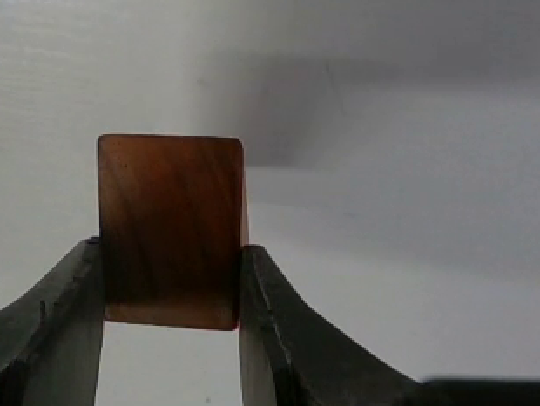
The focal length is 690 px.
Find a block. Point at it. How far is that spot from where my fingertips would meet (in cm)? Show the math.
Where the fingertips would meet: at (172, 259), depth ≈ 14.9 cm
Block: at (169, 190), depth ≈ 13.8 cm
Forward = object depth − fingertip depth = 13.8 − 14.9 = -1.1 cm
Right of the fingertips ≈ 0.0 cm
Down from the fingertips ≈ -1.5 cm
Straight-line distance = √(forward² + right² + down²) = √((-1.1)² + 0.0² + (-1.5)²) = 1.9 cm
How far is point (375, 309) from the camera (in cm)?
23.6
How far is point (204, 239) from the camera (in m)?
0.139
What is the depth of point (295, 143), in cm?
19.7
